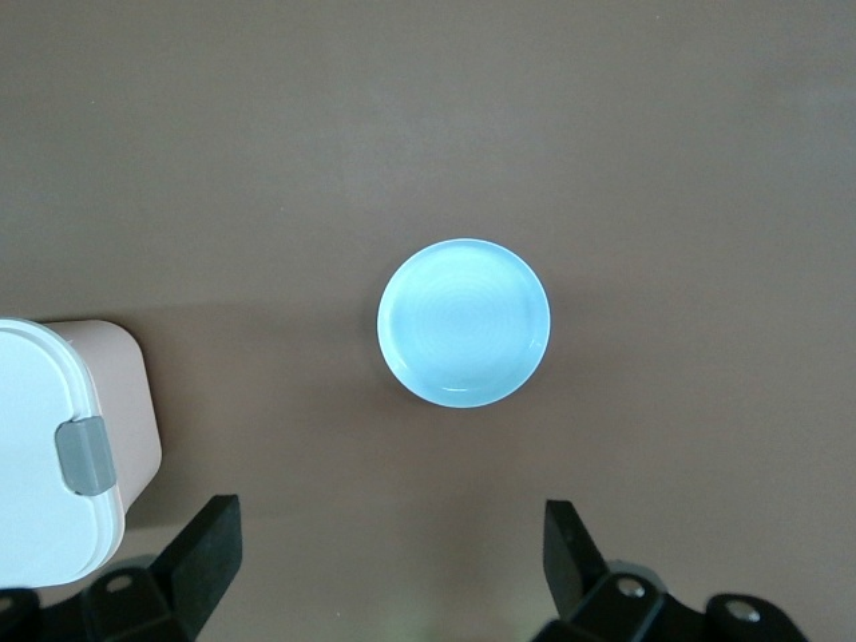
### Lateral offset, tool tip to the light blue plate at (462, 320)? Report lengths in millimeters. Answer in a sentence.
The horizontal offset in the image from the tool tip to the light blue plate is 48 mm to the right.

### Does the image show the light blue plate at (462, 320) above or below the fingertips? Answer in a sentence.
In the image, the light blue plate at (462, 320) is above the fingertips.

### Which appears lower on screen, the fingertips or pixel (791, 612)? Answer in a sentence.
In the shot, pixel (791, 612) appears lower than the fingertips.

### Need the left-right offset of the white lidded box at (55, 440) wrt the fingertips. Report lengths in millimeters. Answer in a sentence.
Centering the tool tip on the white lidded box calls for a sideways translation of 293 mm to the left.

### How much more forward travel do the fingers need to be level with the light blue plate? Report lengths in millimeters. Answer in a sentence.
The light blue plate lies ahead of the gripper tips, along the gripper axis, by 404 mm.

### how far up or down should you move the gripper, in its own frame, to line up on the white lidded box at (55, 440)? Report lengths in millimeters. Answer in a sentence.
In the gripper frame, the vertical correction needed to align with the white lidded box at (55, 440) is 65 mm down.

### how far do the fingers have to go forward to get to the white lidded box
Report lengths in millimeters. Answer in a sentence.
The forward offset of the white lidded box from the gripper's fingertips along the gripper's pointing direction is 251 mm.

